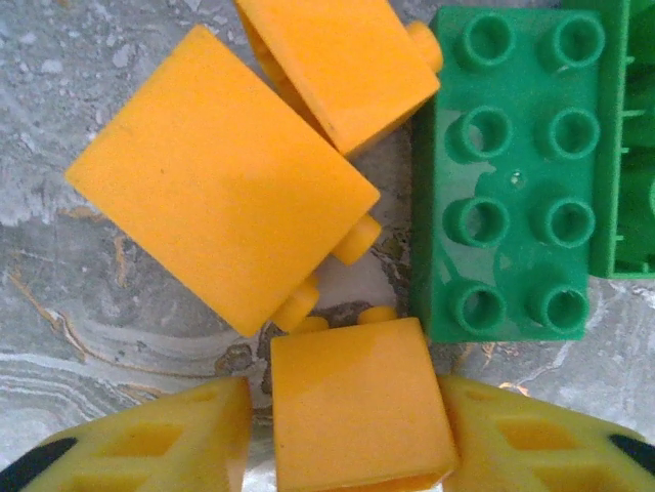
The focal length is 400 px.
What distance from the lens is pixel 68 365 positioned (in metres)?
0.094

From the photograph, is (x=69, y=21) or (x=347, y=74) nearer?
(x=347, y=74)

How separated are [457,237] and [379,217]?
0.080 ft

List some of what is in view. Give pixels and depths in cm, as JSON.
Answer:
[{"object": "worktop", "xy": [61, 309], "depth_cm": 9.3}, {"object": "small orange brick", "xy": [358, 405], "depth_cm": 7.4}, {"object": "larger orange brick", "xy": [220, 185], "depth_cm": 6.2}]

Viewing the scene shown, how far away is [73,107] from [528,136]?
0.097 m

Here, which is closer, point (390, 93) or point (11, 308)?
point (390, 93)

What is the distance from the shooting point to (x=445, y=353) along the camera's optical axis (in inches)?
3.87

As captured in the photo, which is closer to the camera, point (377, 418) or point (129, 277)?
point (377, 418)

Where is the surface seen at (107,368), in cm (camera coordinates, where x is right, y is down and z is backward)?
(-5.4, 2.9, -9.5)

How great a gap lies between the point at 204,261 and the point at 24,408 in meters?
0.072

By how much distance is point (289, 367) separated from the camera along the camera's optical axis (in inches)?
3.14

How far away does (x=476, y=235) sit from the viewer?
7.6 cm

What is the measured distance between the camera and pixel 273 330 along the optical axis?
0.096 metres

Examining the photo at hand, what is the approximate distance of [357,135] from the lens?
6.2 cm

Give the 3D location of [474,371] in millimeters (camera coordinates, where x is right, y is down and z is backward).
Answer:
(35, 31, -99)

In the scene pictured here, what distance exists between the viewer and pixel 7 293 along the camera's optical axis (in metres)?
0.093

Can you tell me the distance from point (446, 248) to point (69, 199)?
3.32 inches

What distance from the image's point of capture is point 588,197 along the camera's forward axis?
76 mm
